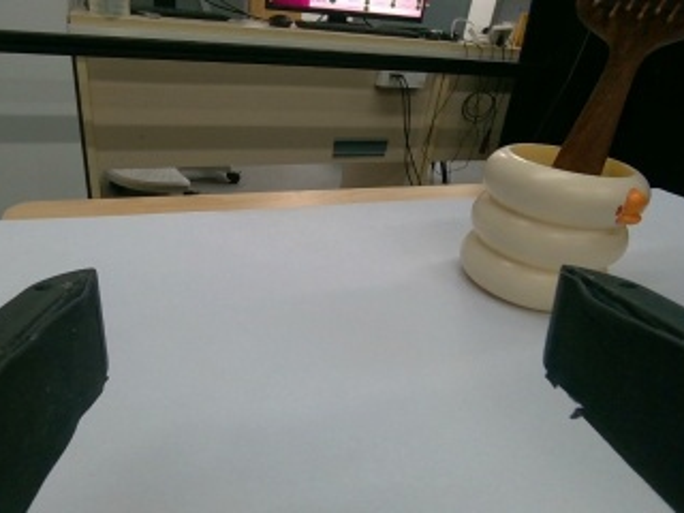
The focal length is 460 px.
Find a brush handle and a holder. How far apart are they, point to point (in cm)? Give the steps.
Brush handle: pixel (612, 90), depth ≈ 29.9 cm
Holder: pixel (552, 225), depth ≈ 29.5 cm
Offset across the image ≈ 9.8 cm
Depth offset = 29.9 − 29.5 = 0.4 cm
Distance = √(offset across the image² + depth offset²) = √(9.8² + 0.4²) = 9.8 cm
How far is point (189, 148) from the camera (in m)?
1.445
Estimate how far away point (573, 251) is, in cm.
29.3
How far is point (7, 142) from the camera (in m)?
1.226
